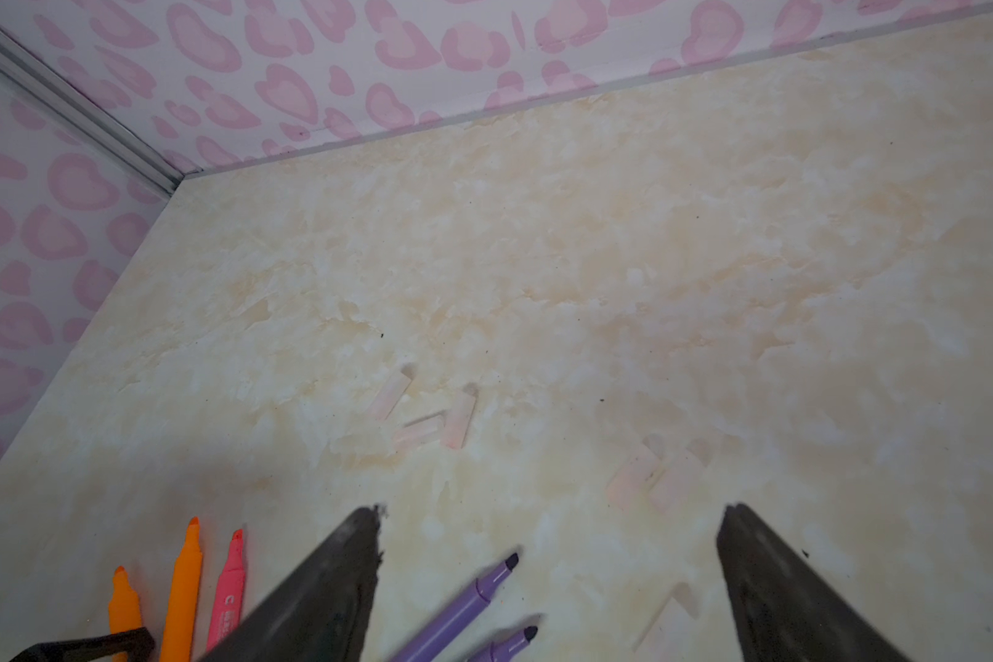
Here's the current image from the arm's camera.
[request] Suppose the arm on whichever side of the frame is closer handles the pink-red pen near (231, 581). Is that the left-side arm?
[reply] Yes
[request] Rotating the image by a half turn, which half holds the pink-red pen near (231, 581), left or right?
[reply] Right
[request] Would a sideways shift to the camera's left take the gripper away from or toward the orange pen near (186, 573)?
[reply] Toward
